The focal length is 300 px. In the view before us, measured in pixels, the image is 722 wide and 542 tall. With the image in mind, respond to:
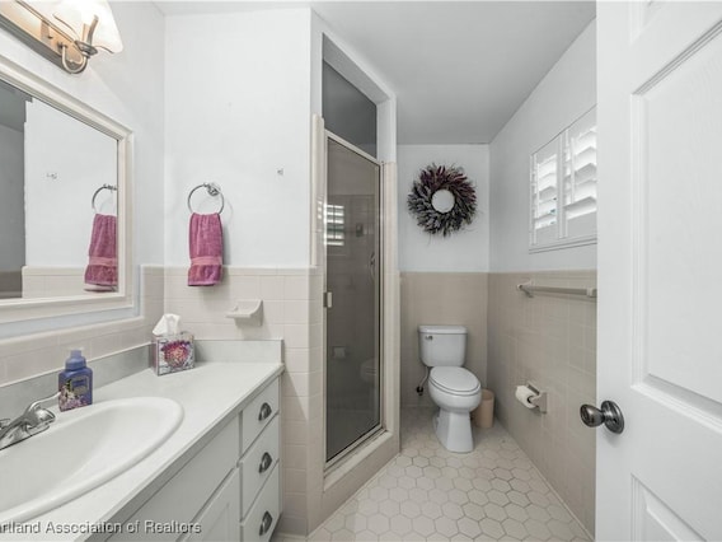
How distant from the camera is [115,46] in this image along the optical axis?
107cm

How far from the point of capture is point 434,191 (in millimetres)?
2497

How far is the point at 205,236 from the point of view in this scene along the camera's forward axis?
1351 millimetres

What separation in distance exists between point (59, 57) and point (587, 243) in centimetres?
207

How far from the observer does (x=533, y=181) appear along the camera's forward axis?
6.10ft

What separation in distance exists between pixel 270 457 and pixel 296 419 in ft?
0.62

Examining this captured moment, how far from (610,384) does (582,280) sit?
0.90 metres

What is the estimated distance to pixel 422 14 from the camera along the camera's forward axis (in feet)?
4.42

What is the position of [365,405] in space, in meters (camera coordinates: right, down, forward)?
(0.04, 0.82, 1.84)

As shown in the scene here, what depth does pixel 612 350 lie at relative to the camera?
23.8 inches

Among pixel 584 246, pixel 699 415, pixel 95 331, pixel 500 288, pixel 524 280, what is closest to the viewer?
pixel 699 415

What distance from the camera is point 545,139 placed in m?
1.69

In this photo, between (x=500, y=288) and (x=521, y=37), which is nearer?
(x=521, y=37)

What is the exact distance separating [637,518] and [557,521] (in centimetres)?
119

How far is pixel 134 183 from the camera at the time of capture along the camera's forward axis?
128 cm

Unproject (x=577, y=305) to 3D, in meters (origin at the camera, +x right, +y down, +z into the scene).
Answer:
(1.03, 0.17, 1.38)

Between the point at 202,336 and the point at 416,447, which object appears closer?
the point at 202,336

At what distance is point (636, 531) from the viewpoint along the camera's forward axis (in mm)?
543

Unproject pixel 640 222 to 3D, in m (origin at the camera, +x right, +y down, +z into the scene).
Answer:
(0.52, -0.09, 0.53)

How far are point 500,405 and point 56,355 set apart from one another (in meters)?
2.52

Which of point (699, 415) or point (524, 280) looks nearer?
point (699, 415)

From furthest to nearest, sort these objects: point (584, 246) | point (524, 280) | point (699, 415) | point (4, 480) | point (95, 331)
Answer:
1. point (524, 280)
2. point (584, 246)
3. point (95, 331)
4. point (4, 480)
5. point (699, 415)

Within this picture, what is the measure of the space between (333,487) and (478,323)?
171 cm
